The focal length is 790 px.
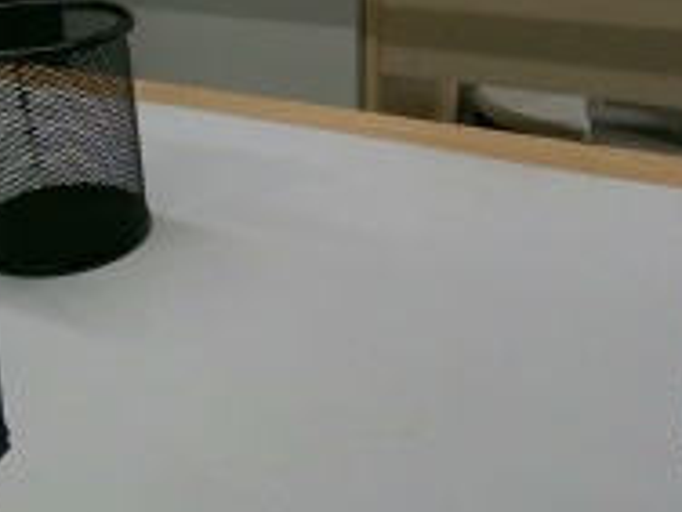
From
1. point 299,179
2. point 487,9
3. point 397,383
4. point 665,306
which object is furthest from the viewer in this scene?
point 487,9

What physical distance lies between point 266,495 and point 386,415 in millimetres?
49

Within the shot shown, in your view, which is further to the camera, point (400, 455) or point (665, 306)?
point (665, 306)

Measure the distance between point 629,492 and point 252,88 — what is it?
154.1 cm

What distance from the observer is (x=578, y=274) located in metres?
0.331

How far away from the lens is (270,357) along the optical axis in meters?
0.279

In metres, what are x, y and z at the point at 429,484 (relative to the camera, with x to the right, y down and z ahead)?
(0.025, 0.065, 0.228)

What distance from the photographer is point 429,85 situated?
1.811 metres

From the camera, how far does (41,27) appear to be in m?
0.342

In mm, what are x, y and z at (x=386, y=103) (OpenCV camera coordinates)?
(91, -319, 1662)

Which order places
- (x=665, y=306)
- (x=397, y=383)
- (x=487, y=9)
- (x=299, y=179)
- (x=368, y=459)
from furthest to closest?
(x=487, y=9) > (x=299, y=179) > (x=665, y=306) > (x=397, y=383) > (x=368, y=459)

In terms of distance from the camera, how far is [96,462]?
23.2 cm

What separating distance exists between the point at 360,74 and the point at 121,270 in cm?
130.5

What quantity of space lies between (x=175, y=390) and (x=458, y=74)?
4.458ft

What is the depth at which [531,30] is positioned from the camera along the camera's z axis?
4.719ft

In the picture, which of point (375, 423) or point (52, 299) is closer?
point (375, 423)

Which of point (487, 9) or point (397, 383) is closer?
point (397, 383)

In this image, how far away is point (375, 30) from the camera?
5.083 ft

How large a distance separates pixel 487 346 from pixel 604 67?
4.126ft

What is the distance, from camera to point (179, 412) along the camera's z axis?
9.99 inches

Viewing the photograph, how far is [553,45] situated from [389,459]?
52.21 inches

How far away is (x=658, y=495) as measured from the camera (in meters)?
0.226

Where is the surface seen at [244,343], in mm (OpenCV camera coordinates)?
(-36, 32, 287)
